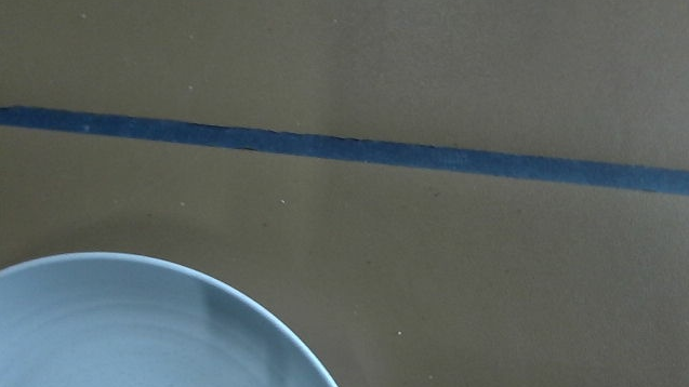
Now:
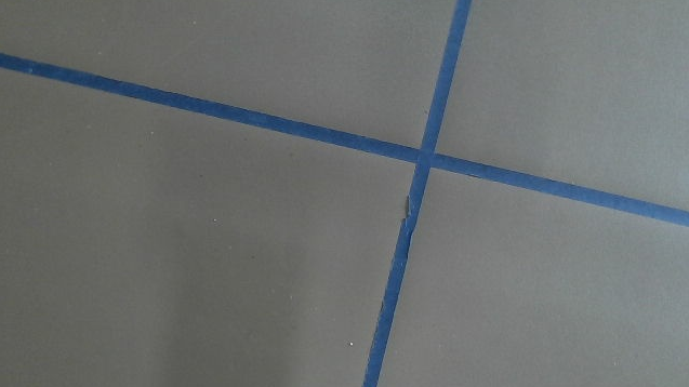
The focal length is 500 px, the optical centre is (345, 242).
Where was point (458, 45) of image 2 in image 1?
out of view
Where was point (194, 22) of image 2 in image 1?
[333, 19]
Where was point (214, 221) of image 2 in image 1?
[400, 335]
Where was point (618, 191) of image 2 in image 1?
out of view
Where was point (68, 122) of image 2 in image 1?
[151, 201]
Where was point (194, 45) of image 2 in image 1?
[337, 56]
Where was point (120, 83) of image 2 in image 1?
[226, 130]
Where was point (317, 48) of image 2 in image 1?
[540, 32]
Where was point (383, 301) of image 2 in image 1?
out of view
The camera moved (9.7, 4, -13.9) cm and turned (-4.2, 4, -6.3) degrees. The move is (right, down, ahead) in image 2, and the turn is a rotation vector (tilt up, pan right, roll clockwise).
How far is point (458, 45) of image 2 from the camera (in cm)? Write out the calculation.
Match in image 1: out of view, so can't triangulate
Depth ≈ 34.6 cm
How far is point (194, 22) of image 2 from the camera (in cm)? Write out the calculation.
Match in image 1: (333, 19)
Lens distortion: small
Without the rotation = (333, 19) rotated by (4.2, -4, 6.3) degrees = (325, -29)
Parallax in x = 325 - 194 = 131 px
Pixels from centre = 325 - 345 = -20 px
Depth = (focal length · move right - pixels from centre · move ahead) / parallax = (500 · 9.7 - (-20) · (-13.9)) / 131 = (4850 - 278) / 131 = 4572 / 131 = 34.9 cm
